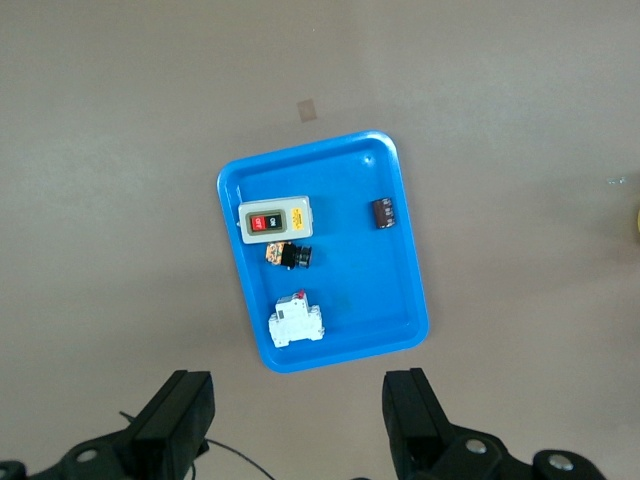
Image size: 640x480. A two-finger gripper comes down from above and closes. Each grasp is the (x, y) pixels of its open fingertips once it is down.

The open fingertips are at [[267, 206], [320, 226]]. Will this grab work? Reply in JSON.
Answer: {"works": false, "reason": "finger_hits_object"}

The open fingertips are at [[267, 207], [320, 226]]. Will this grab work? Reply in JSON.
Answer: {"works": false, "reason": "finger_hits_object"}

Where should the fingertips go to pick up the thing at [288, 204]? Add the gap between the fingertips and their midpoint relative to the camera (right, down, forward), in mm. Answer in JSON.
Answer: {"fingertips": [[274, 191], [281, 244]], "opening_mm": 78, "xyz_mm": [-66, -38, 569]}

